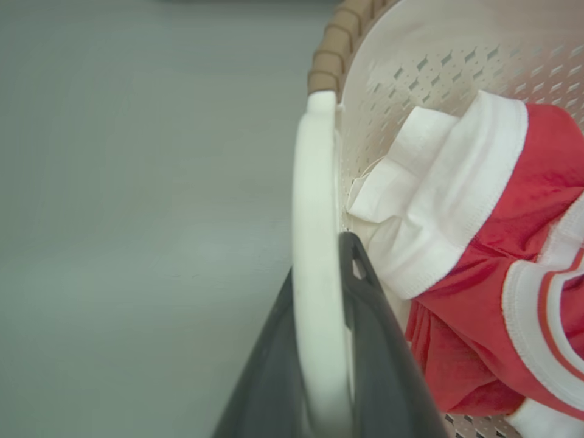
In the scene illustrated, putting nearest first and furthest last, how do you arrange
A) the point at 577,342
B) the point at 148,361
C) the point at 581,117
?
the point at 577,342 < the point at 581,117 < the point at 148,361

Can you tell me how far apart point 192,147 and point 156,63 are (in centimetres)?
11.9

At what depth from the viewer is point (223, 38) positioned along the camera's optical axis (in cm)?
40.6

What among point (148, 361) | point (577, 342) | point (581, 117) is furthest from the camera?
point (148, 361)

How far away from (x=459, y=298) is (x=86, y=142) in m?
0.44

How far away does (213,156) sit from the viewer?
388 mm

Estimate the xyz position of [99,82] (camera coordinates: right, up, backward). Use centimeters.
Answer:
(-23.8, 17.0, -39.7)

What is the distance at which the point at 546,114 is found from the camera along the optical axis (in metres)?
0.15

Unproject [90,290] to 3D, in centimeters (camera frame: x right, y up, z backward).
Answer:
(-23.3, -8.3, -36.4)

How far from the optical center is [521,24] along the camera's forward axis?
146mm

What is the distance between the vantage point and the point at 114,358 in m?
0.35

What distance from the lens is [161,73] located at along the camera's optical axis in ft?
1.31

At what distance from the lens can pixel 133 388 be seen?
1.143 ft

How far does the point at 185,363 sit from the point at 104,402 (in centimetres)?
10.0

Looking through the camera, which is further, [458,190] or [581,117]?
[581,117]

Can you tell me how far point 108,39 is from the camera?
403mm

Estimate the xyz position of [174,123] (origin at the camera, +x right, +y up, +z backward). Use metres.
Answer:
(-0.145, 0.118, -0.392)

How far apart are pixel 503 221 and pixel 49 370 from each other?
47.5 centimetres

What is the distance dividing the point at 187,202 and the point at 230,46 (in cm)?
21.1

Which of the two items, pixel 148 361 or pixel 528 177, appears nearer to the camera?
pixel 528 177

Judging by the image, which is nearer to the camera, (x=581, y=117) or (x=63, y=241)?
(x=581, y=117)

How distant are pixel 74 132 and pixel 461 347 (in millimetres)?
464

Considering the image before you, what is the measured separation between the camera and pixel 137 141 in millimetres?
389
